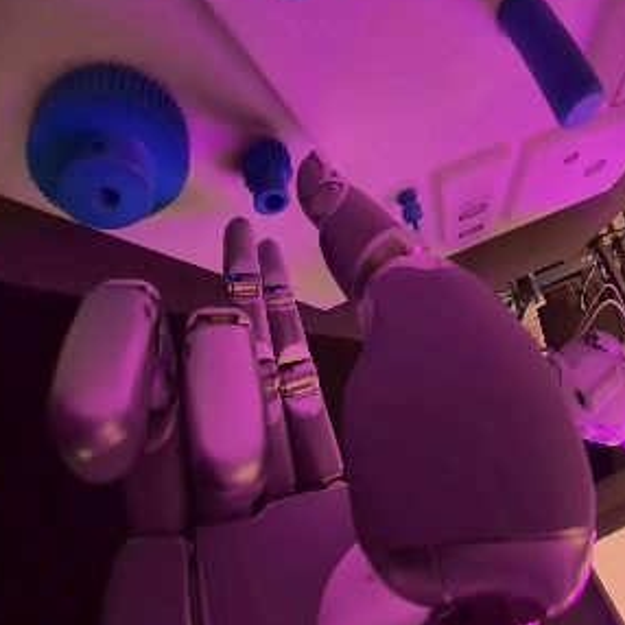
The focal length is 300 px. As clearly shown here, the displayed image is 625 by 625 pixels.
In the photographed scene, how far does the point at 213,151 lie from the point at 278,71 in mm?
46

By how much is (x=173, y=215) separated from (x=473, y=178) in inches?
7.31

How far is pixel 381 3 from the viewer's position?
7.0 centimetres

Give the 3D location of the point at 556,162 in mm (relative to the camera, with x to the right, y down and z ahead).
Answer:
(180, -92, 162)

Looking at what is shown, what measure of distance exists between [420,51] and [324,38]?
3.7 centimetres

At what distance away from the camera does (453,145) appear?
5.74 inches

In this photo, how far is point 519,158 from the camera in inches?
6.37

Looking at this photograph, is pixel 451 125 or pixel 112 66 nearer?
pixel 112 66

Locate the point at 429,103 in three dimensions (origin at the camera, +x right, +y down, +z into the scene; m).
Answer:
(0.051, -0.076, 0.114)

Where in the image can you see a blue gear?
(108,145)

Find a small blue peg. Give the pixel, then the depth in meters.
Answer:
(267, 175), 0.116 meters

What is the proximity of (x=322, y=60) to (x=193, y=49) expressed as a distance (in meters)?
0.04

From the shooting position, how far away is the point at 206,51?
3.17 inches

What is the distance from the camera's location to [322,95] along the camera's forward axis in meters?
0.10

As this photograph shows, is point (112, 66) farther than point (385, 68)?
No

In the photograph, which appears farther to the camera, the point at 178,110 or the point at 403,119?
the point at 403,119

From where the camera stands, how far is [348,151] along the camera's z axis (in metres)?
0.14

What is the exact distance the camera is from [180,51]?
3.06 inches

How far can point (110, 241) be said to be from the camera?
0.505 ft
